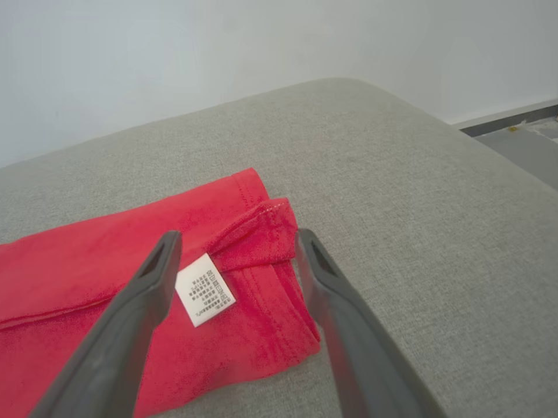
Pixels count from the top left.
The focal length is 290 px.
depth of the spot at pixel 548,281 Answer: 0.165 m
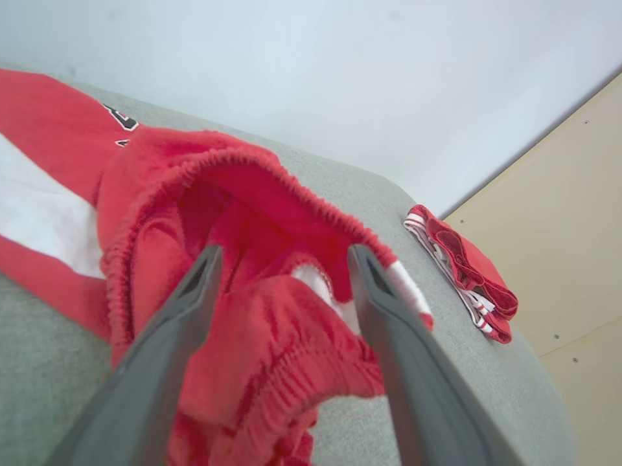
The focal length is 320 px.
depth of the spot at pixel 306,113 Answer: 0.584 m
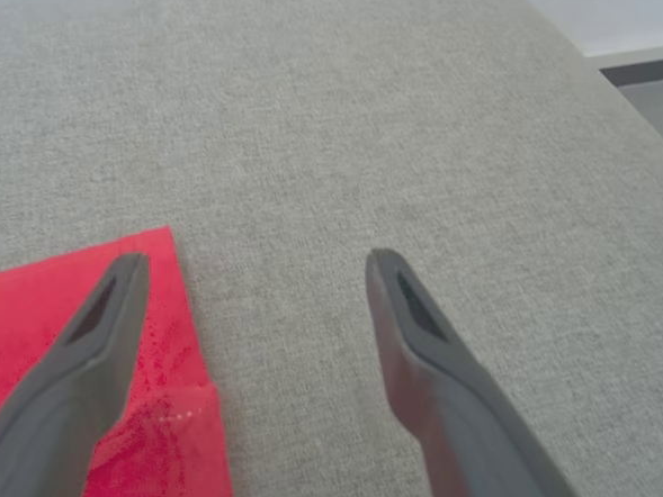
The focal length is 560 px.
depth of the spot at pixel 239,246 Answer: 0.185 m
